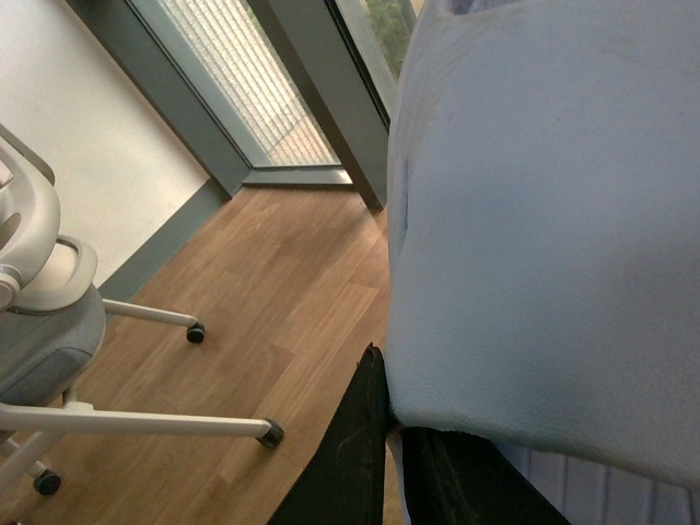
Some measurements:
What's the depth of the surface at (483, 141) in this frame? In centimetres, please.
About 8.2 centimetres
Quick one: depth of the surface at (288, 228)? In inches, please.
About 58.4 inches
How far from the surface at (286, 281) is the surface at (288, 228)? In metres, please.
About 0.285 metres
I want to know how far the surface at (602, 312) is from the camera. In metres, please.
About 0.064 metres
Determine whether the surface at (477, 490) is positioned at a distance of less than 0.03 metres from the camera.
Nope
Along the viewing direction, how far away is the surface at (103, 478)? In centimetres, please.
About 104.4 centimetres
